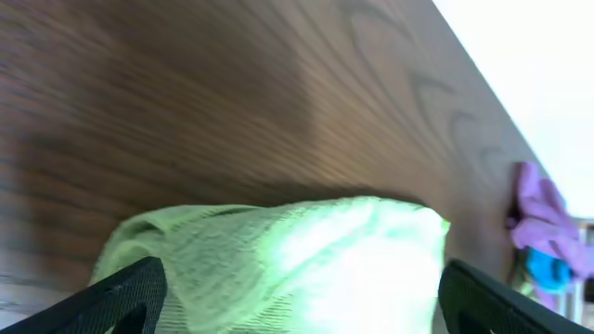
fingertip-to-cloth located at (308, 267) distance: 9.1 cm
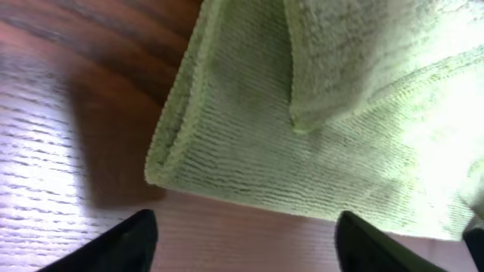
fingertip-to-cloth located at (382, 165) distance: 10.3 cm
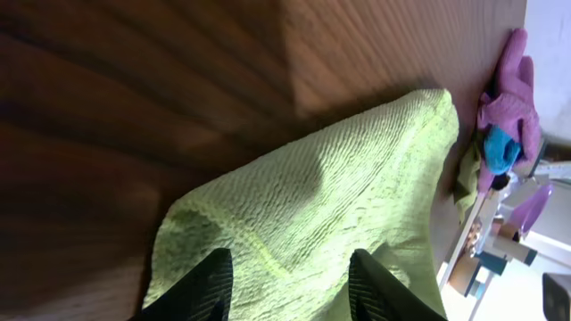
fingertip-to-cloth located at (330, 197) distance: 3.8 cm
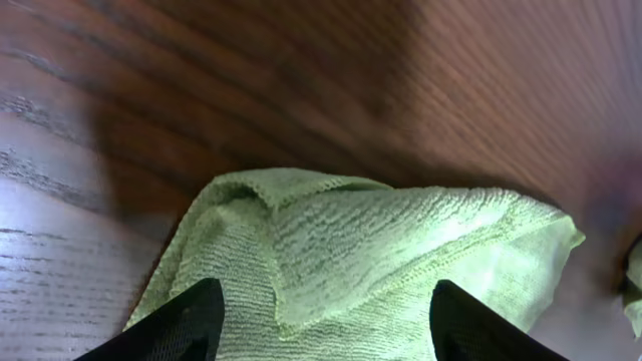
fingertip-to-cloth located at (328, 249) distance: 2.0 cm
